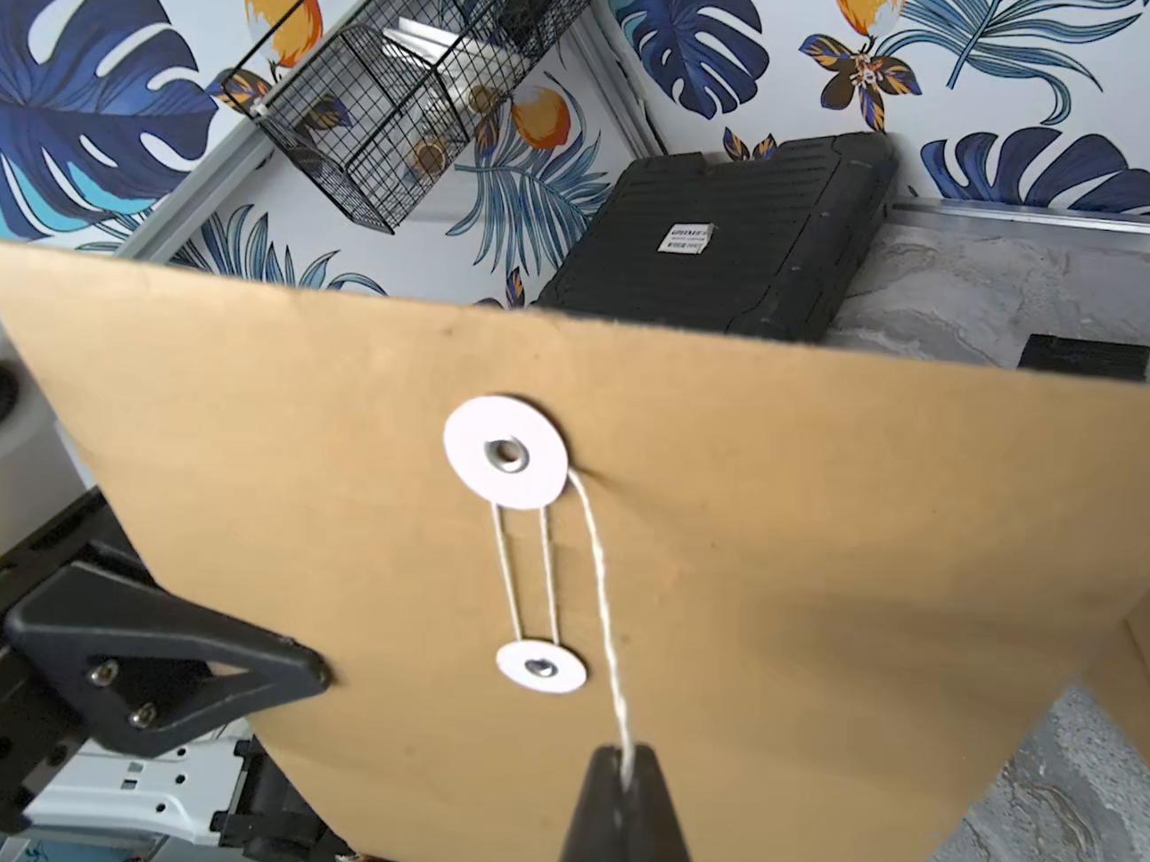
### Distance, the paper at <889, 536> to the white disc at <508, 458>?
approx. 7.2 cm

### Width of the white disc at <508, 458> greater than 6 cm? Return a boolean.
false

